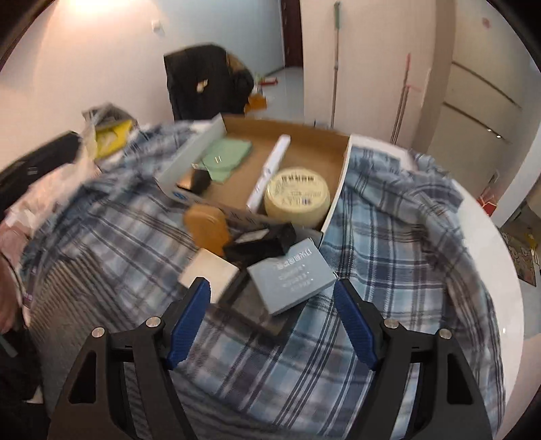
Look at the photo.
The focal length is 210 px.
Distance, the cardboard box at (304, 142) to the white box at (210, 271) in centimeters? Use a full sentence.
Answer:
The white box at (210, 271) lies at a distance from the cardboard box at (304, 142) of about 25.0 cm.
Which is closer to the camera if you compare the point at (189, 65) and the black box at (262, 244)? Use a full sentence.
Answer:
Between the point at (189, 65) and the black box at (262, 244), the one more in the foreground is the black box at (262, 244).
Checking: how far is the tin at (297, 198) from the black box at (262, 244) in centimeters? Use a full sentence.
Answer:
The black box at (262, 244) lies at a distance from the tin at (297, 198) of about 6.1 cm.
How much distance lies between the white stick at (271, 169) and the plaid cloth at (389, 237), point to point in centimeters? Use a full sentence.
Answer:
The vector from the white stick at (271, 169) to the plaid cloth at (389, 237) has a length of 16.9 cm.
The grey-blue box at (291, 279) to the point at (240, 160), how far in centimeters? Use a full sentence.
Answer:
A straight line from the grey-blue box at (291, 279) to the point at (240, 160) would be 21.4 cm long.
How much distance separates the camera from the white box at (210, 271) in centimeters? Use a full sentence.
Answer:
From the viewpoint of this photo, the white box at (210, 271) is 19.7 cm away.
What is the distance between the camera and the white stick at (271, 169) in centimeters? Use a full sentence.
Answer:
The camera sees the white stick at (271, 169) at a depth of 24.7 cm.
